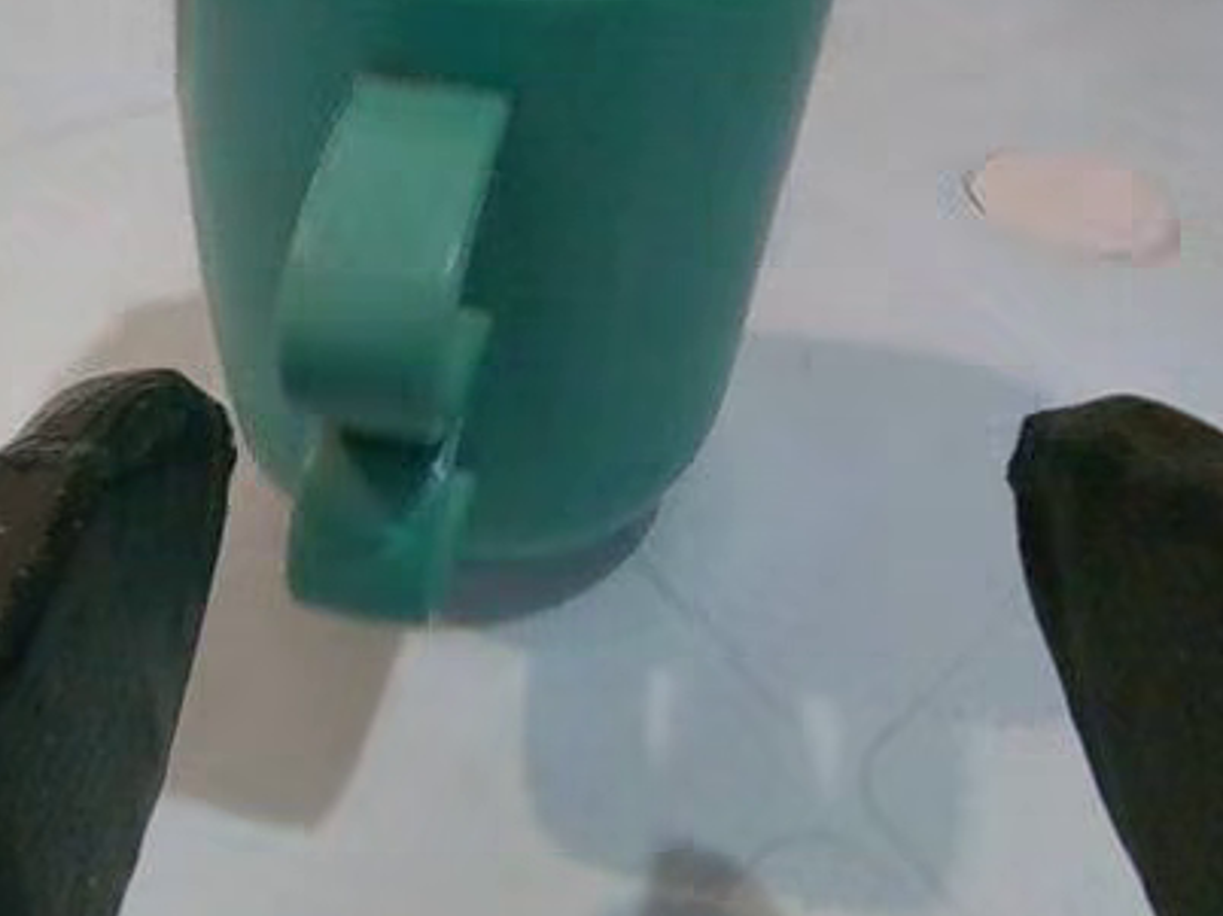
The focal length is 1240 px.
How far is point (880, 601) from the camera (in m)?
0.189
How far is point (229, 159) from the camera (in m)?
0.139
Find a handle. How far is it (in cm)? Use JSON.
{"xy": [381, 339], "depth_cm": 10.4}
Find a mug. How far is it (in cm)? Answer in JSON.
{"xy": [503, 16], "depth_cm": 11.3}
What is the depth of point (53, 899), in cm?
7.0
